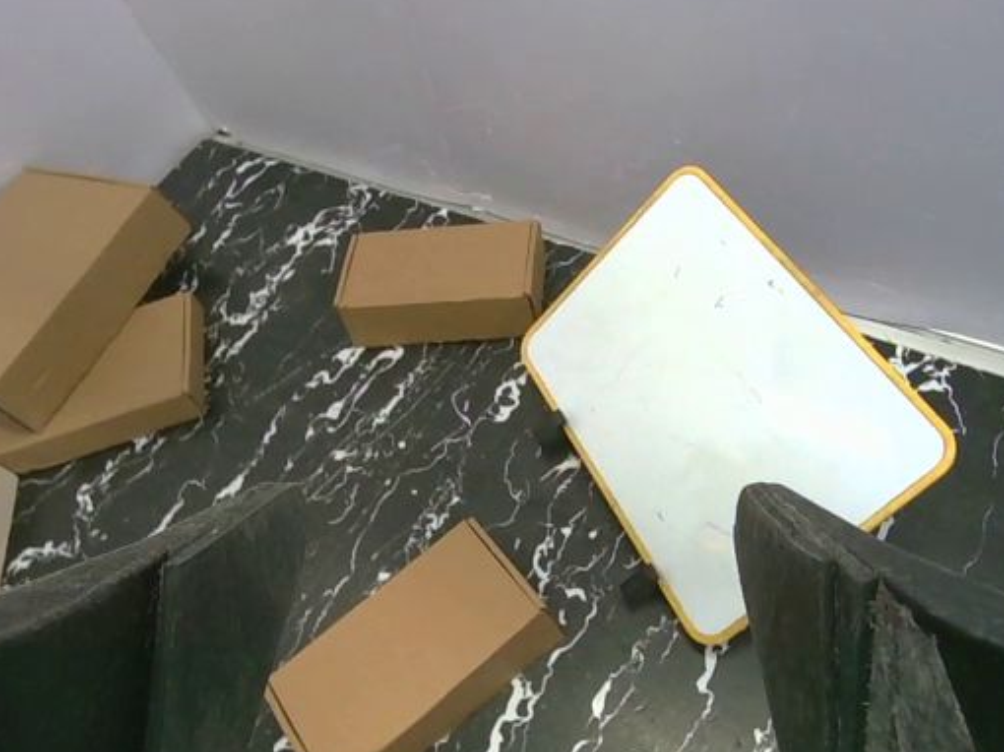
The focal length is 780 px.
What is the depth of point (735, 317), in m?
0.542
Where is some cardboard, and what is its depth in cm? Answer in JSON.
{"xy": [30, 296], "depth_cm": 71.6}
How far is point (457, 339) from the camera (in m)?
0.718
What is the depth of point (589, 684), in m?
0.538
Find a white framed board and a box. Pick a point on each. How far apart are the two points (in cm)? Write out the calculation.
White framed board: pixel (699, 367), depth: about 55.4 cm
Box: pixel (420, 656), depth: about 51.6 cm
Gap in the image plane: about 27.4 cm
Depth gap = 55.4 - 51.6 = 3.8 cm
Straight-line distance = sqrt(gap in the image plane^2 + depth gap^2) = sqrt(27.4^2 + 3.8^2) = 27.7 cm
